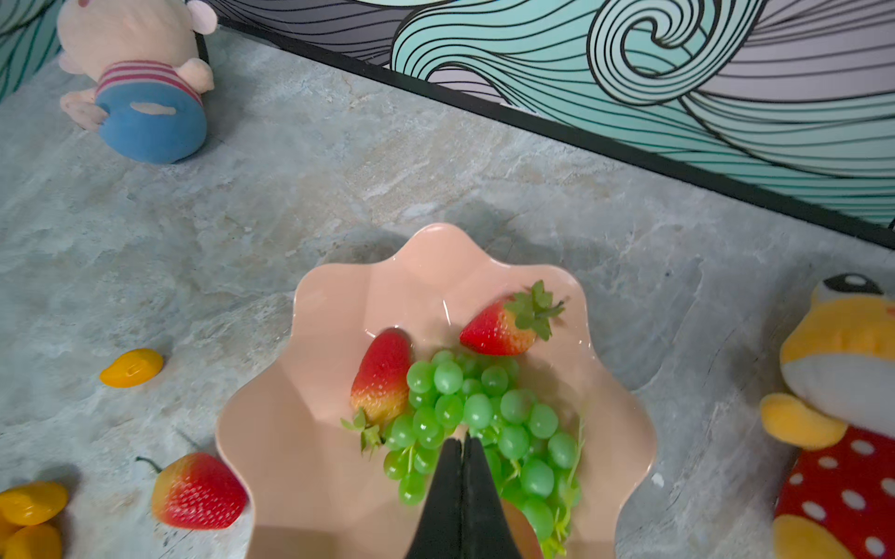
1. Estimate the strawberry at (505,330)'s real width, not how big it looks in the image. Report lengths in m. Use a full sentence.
The width across the strawberry at (505,330) works out to 0.038 m.
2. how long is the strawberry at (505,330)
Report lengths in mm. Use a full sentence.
A ruler laid along the strawberry at (505,330) would read about 65 mm.
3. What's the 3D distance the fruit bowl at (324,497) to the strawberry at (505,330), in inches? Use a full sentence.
The distance separating the fruit bowl at (324,497) and the strawberry at (505,330) is roughly 6.2 in.
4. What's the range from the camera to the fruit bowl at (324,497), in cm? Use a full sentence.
The estimated depth of the fruit bowl at (324,497) from the camera is 20.7 cm.
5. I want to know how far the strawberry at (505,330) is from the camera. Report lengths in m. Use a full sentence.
The range from the camera to the strawberry at (505,330) is 0.207 m.
